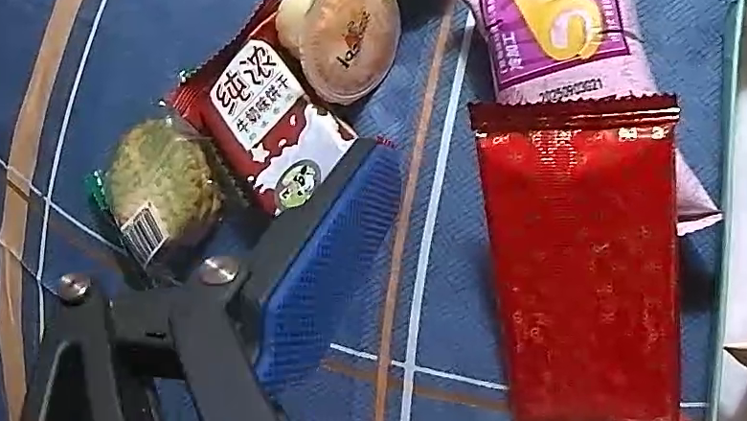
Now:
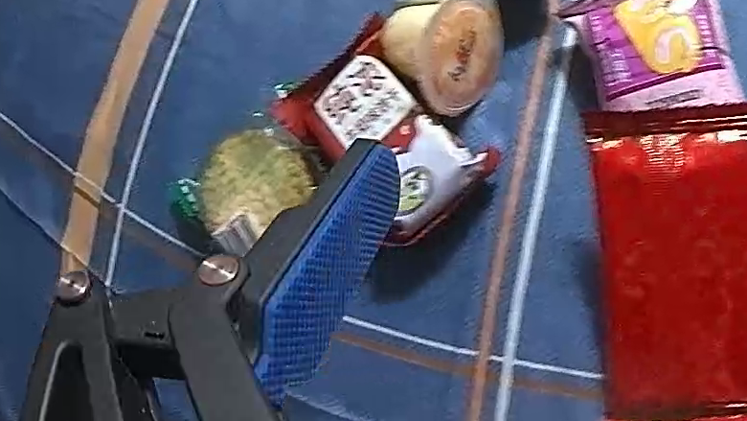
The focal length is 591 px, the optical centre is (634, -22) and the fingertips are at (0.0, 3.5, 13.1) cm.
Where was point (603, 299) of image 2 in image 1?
[499, 307]
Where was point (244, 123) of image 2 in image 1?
[147, 113]
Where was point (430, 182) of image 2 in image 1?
[317, 177]
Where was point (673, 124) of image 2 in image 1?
[566, 119]
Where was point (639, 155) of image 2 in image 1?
[528, 153]
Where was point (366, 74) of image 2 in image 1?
[257, 60]
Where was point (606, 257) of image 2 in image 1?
[497, 263]
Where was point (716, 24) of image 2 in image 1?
[623, 4]
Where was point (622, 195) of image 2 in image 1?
[511, 196]
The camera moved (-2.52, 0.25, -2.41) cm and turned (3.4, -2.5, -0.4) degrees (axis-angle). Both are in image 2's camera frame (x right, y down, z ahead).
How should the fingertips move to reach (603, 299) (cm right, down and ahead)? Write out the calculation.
Match in image 1: (499, 307)
Lens distortion: too large to triangulate
Estimated depth ≈ 17.5 cm
Right of the camera ≈ -1.0 cm
Down from the camera ≈ 10.7 cm
Offset = (right, down, depth) − fingertips = (-1.0, 10.7, 17.5) − (0.0, 3.5, 13.1) = (-1.0, 7.2, 4.4) cm
Would closing now pinch that exact spot? no
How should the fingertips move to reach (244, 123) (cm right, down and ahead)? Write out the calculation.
Match in image 1: (147, 113)
Lens distortion: too large to triangulate
Estimated depth ≈ 21.4 cm
Right of the camera ≈ -17.3 cm
Down from the camera ≈ 6.5 cm
Offset = (right, down, depth) − fingertips = (-17.3, 6.5, 21.4) − (0.0, 3.5, 13.1) = (-17.3, 3.0, 8.3) cm
Would closing now pinch that exact spot? no
